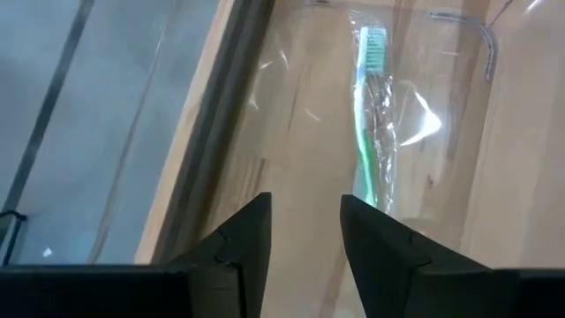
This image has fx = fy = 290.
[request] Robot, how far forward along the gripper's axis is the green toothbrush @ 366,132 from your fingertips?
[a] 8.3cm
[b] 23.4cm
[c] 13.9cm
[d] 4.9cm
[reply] [a] 8.3cm
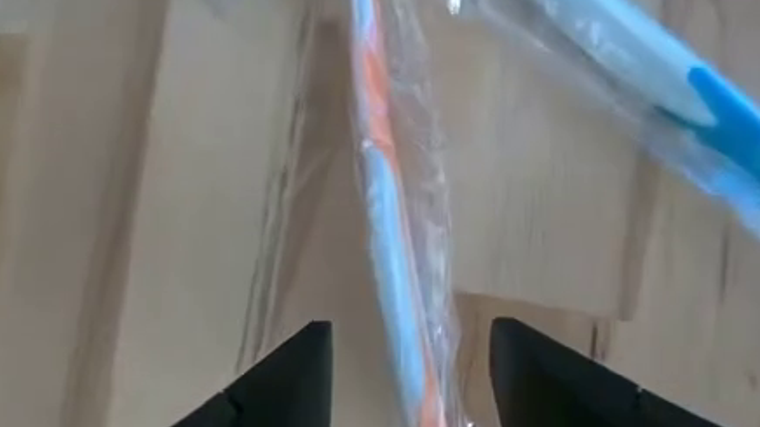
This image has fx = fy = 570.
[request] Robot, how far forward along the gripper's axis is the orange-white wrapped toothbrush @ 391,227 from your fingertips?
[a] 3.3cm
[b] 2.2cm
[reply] [a] 3.3cm
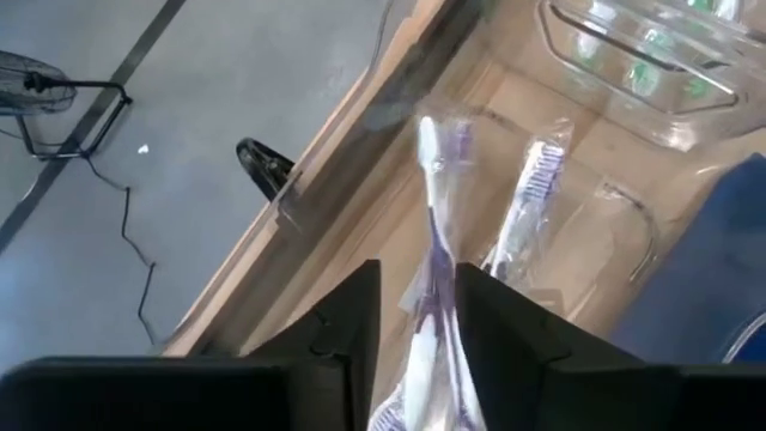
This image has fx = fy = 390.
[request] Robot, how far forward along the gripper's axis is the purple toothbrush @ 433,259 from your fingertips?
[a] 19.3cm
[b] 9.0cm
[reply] [b] 9.0cm
